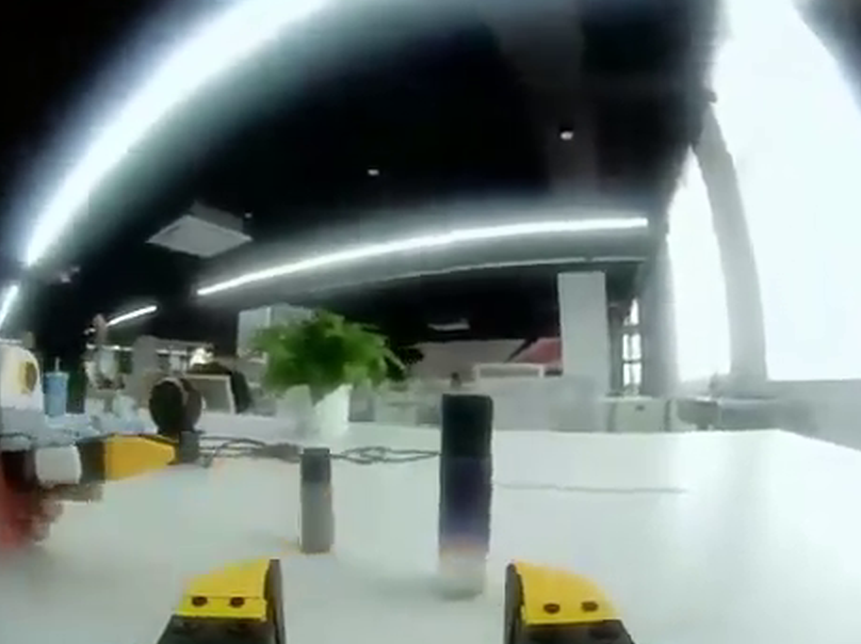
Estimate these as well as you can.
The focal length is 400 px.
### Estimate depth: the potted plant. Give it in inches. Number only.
35.1

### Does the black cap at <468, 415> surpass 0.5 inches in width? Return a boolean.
True

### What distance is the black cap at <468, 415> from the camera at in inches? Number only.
8.4

